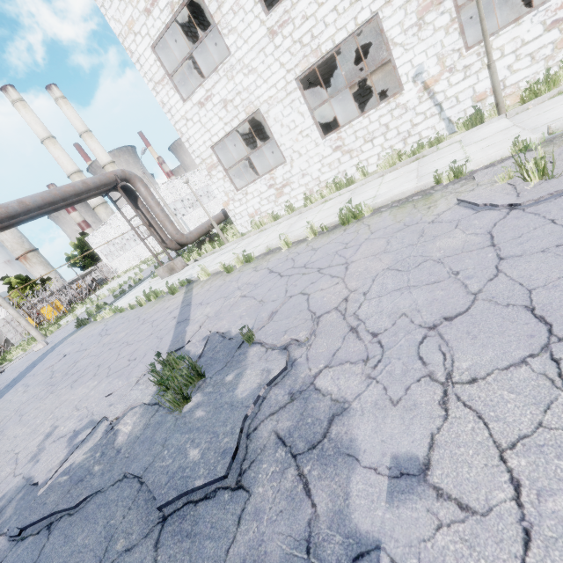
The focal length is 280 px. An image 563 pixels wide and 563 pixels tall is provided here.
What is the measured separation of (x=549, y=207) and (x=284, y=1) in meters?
9.80

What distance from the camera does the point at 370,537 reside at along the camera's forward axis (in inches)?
58.1

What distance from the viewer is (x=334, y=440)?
2.05m

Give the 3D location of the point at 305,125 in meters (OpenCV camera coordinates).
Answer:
(0.87, -5.64, 10.16)

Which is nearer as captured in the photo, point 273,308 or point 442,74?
point 273,308

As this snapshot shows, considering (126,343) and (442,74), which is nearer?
(126,343)

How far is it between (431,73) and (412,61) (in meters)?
0.66

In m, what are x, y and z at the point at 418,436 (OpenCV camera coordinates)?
(0.86, 0.98, 1.77)

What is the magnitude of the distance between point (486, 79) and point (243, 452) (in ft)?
34.9

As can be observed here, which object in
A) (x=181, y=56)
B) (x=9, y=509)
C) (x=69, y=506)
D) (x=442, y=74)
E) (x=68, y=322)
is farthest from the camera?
(x=68, y=322)

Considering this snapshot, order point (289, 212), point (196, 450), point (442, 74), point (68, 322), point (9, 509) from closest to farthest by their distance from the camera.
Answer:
1. point (196, 450)
2. point (9, 509)
3. point (442, 74)
4. point (289, 212)
5. point (68, 322)

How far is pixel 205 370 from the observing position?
3951 mm

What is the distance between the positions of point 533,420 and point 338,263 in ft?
11.1

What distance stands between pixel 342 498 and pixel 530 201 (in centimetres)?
365

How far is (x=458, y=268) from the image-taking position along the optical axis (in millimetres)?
2973

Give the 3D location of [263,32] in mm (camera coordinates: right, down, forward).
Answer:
(-586, -8069, 9141)

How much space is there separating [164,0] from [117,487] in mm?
13860

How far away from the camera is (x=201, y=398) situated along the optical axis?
340 cm

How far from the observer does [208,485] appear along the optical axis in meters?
2.18

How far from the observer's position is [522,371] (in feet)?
5.84

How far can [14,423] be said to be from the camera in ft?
21.6

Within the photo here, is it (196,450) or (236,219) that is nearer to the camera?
(196,450)

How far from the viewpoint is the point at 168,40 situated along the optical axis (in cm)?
1285
